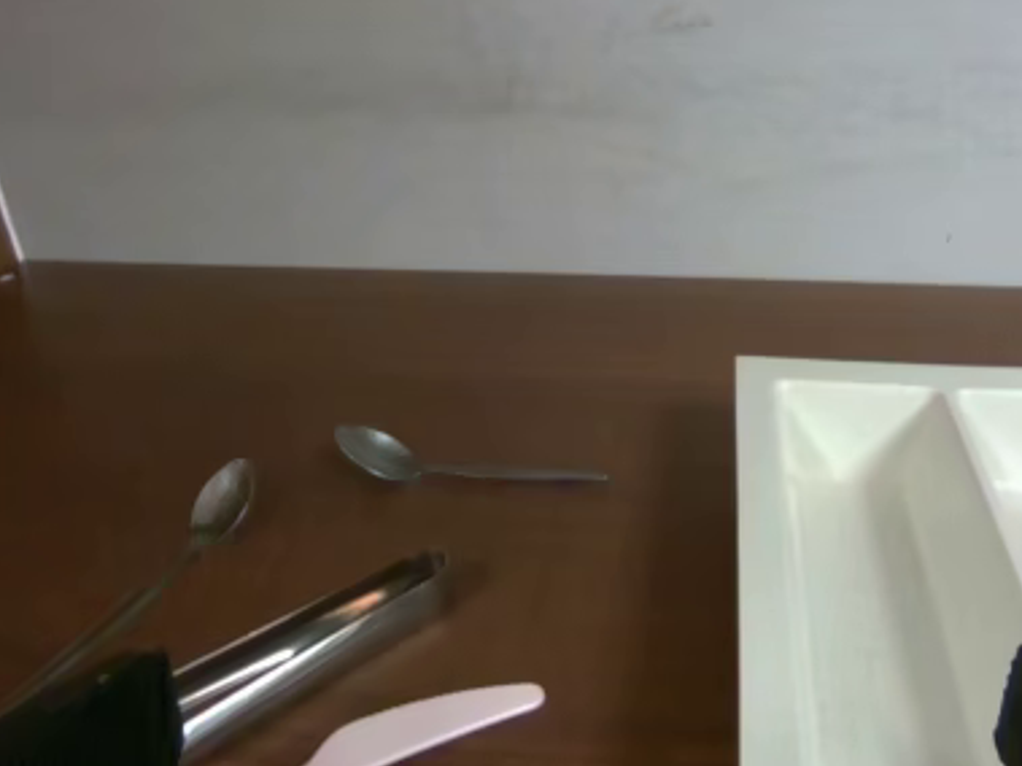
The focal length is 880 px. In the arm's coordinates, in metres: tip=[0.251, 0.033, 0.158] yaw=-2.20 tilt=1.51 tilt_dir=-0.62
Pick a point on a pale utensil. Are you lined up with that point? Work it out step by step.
Pale utensil: pixel (422, 724)
Where the gripper would land if lowered straight down: below the image
Gap right in the image ≈ -0.062 m
Gap up in the image ≈ 0.134 m
Image right, in the arm's axes = (cos(yaw), sin(yaw)) = (cos(-2.20), sin(-2.20)) = (-0.589, -0.808)
Image up, in the arm's axes = (-sin(yaw), cos(yaw)) = (0.808, -0.589)
Move = gap right · image right + gap up · image up = -0.062 · (-0.589, -0.808) + 0.134 · (0.808, -0.589) = (0.145, -0.029) m
Target = tip + move = (0.251, 0.033) + (0.145, -0.029) = (0.396, 0.004) m
Distance to move = √(0.145² + (-0.029)²) = 0.148 m
Lined up (within 0.02 m)? 0.148 ≥ 0.02, so no
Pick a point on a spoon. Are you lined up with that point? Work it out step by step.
Spoon: pixel (368, 446)
Where the gripper would land if lowered straight down: below the image
Gap right in the image ≈ -0.114 m
Gap up in the image ≈ 0.286 m
Image right, in the arm's axes = (cos(yaw), sin(yaw)) = (cos(-2.20), sin(-2.20)) = (-0.589, -0.808)
Image up, in the arm's axes = (-sin(yaw), cos(yaw)) = (0.808, -0.589)
Move = gap right · image right + gap up · image up = -0.114 · (-0.589, -0.808) + 0.286 · (0.808, -0.589) = (0.298, -0.076) m
Target = tip + move = (0.251, 0.033) + (0.298, -0.076) = (0.549, -0.043) m
Distance to move = √(0.298² + (-0.076)²) = 0.308 m
Lined up (within 0.02 m)? 0.308 ≥ 0.02, so no
